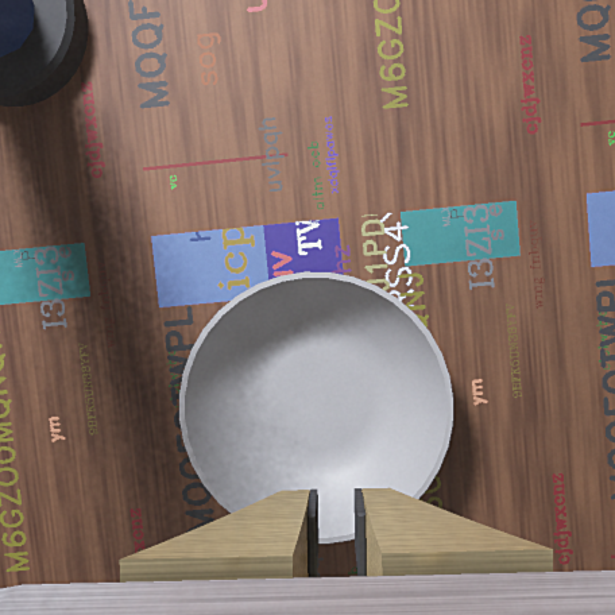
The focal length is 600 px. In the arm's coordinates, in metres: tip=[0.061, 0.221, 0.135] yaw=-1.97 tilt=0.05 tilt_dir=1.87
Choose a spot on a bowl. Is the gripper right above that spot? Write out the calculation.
Bowl: pixel (316, 397)
Spot straight below the gripper: (347, 394)
Error right in the picture ≈ -0.018 m
Error up in the picture ≈ -0.001 m
Picture right, in the arm's axes = (cos(yaw), sin(yaw)) = (cos(-1.97), sin(-1.97)) = (-0.389, -0.921)
Picture up, in the arm's axes = (-sin(yaw), cos(yaw)) = (0.921, -0.389)
Move = error right · picture right + error up · picture up = -0.018 · (-0.389, -0.921) + (-0.001) · (0.921, -0.389) = (0.006, 0.017) m
Goal = tip + move = (0.061, 0.221) + (0.006, 0.017) = (0.067, 0.238) m
Length of the move = √(0.006² + 0.017²) = 0.018 m
Lined up (within 0.02 m)? 0.018 < 0.02, so yes
